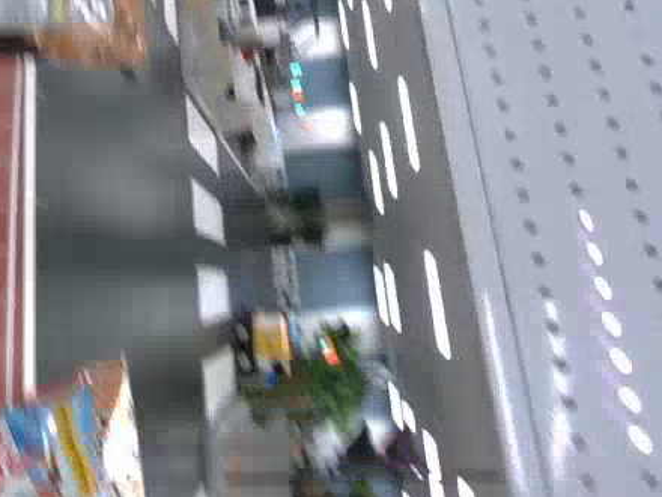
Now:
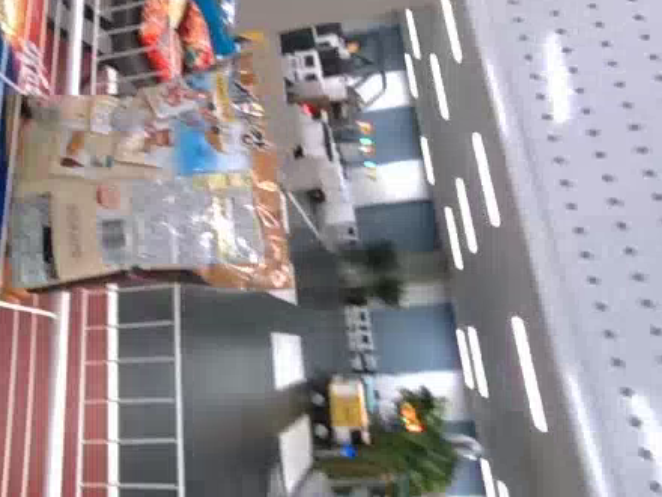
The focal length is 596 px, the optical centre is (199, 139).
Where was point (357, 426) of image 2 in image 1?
[278, 356]
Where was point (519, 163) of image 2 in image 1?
out of view
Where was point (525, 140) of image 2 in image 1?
out of view
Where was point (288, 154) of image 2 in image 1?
[219, 93]
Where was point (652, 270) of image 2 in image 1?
[548, 39]
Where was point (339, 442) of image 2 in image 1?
[260, 370]
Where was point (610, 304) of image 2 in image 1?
[501, 77]
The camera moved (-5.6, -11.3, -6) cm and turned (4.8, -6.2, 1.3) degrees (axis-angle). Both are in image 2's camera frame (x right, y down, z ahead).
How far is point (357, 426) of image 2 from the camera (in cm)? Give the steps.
Same point in image 1: (278, 356)
Lens distortion: small
With the camera's turn undone = (278, 356) rotated by (-4.8, 6.2, -1.3) degrees = (355, 417)
Parallax in y = 417 - 426 = -9 px, too small to triangulate
Estimated depth ≈ 624.9 cm
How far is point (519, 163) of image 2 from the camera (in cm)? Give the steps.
Same point in image 1: out of view, so can't triangulate
Estimated depth ≈ 40.2 cm
